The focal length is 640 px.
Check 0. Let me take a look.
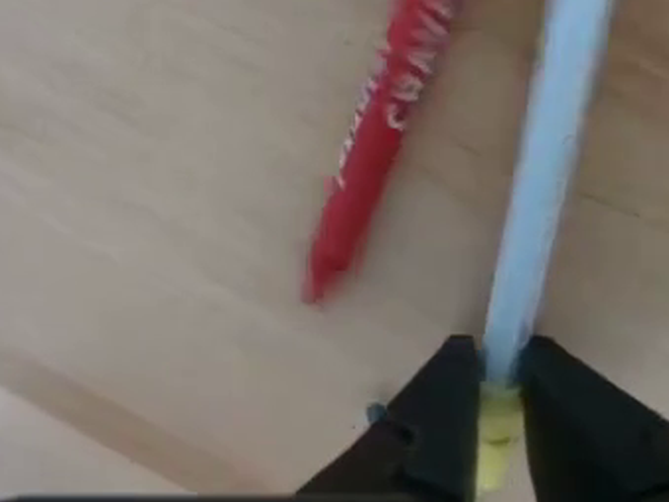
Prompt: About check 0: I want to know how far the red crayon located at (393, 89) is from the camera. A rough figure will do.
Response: 9 cm

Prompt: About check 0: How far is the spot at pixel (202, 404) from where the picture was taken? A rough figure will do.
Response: 14 cm

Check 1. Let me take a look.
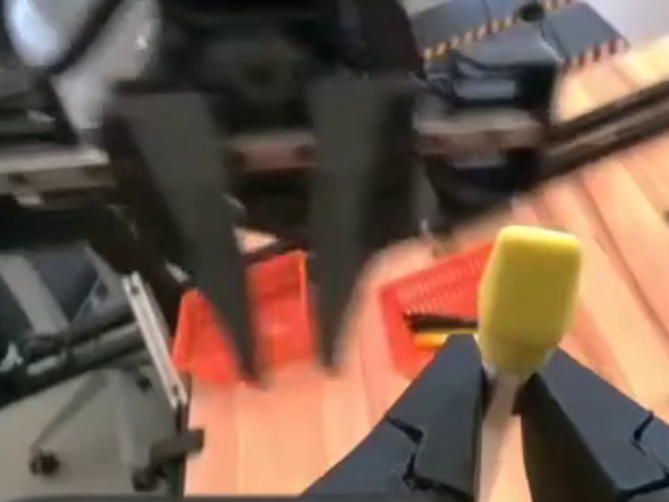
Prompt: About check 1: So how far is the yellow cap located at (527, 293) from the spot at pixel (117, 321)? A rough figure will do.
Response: 83 cm

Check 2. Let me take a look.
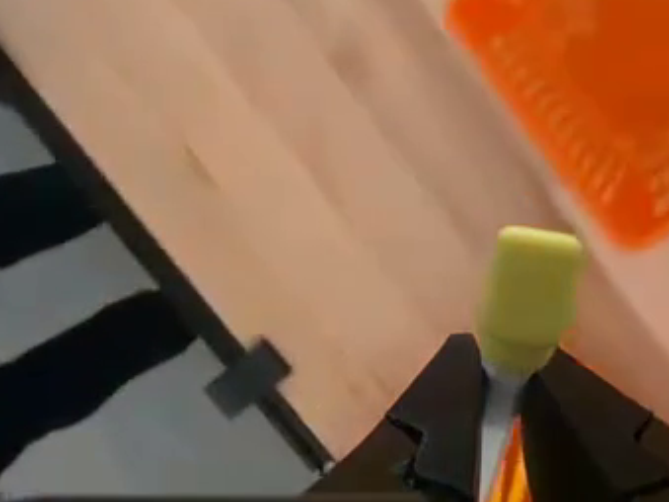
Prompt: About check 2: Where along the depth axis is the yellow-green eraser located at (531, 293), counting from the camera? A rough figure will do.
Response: 7 cm

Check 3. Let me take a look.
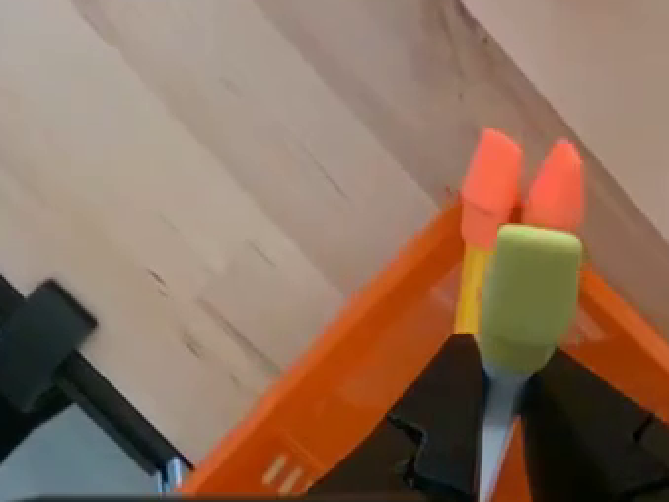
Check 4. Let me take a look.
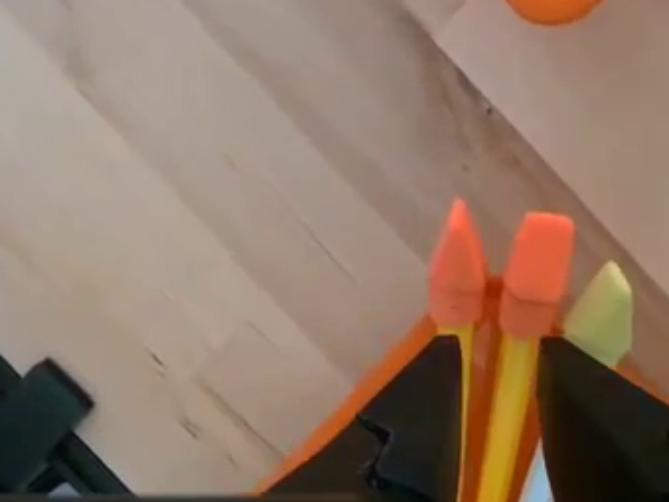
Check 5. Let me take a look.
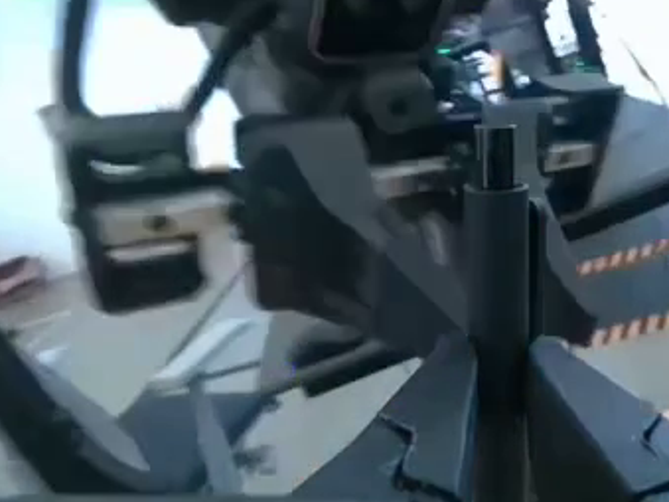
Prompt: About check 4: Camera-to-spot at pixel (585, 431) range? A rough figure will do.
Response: 8 cm

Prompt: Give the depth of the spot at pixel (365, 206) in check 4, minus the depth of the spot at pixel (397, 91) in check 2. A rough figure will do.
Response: -10 cm

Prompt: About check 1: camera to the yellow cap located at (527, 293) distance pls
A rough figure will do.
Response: 8 cm

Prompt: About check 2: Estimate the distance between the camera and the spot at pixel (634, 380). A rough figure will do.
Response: 29 cm

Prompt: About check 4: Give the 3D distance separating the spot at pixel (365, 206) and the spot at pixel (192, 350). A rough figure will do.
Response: 8 cm

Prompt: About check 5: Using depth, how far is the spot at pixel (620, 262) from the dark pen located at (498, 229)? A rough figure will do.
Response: 264 cm

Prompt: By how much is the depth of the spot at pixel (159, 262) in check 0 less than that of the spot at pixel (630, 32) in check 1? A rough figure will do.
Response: 219 cm

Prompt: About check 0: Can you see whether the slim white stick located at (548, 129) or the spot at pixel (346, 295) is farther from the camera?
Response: the spot at pixel (346, 295)

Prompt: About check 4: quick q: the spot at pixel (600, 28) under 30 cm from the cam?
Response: yes

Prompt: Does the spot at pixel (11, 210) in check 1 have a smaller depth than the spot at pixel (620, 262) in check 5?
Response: yes

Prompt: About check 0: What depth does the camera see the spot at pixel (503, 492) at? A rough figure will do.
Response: 12 cm

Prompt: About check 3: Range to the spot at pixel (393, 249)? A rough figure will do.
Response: 21 cm

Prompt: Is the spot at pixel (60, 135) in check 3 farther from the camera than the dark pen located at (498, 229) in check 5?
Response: yes

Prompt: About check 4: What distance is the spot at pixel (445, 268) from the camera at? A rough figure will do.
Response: 11 cm

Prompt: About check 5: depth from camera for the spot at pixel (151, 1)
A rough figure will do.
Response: 24 cm

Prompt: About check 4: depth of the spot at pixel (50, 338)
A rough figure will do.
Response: 25 cm

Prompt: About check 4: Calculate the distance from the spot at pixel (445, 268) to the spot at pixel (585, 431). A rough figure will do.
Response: 4 cm

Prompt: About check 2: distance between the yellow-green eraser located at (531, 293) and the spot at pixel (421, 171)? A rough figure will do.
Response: 23 cm

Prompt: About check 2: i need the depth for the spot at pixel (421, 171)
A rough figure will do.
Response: 30 cm

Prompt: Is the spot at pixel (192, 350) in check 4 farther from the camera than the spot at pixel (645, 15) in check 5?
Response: no

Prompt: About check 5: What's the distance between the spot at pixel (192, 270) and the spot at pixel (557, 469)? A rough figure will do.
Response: 14 cm

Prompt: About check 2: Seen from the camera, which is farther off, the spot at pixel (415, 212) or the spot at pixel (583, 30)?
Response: the spot at pixel (415, 212)

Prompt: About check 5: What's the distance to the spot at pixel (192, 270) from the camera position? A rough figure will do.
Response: 20 cm

